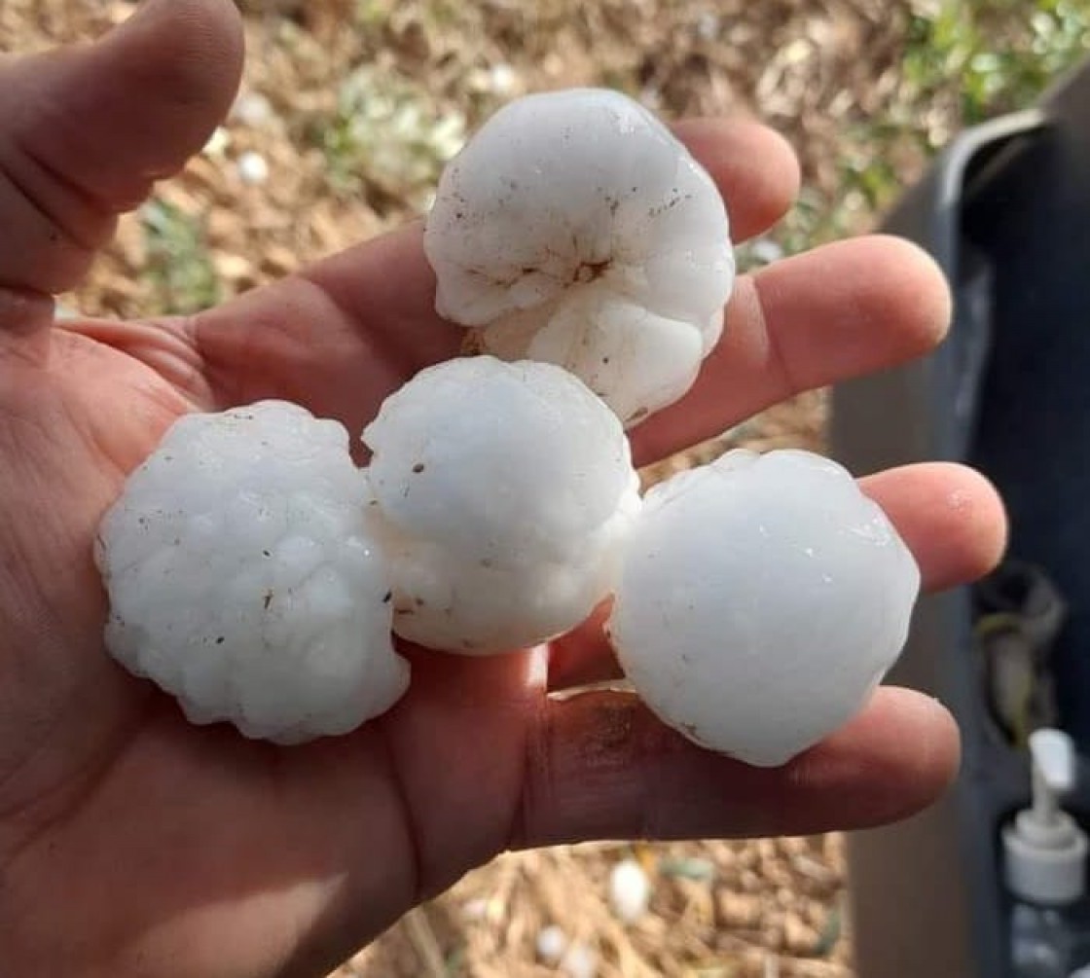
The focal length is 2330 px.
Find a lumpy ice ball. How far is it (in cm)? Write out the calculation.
Location: (253, 575)
Edges: (191, 415), (315, 735)
Size in the image = √((315 − 191)² + (735 − 415)²) = 343 px
True size ≈ 4.6 cm
Distance from the camera = focal length × true size ÷ size in the image = 2330 × 4.6 ÷ 343 = 31.2 cm
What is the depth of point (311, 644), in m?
0.31
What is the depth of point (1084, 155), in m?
0.44
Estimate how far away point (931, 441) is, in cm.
42.7
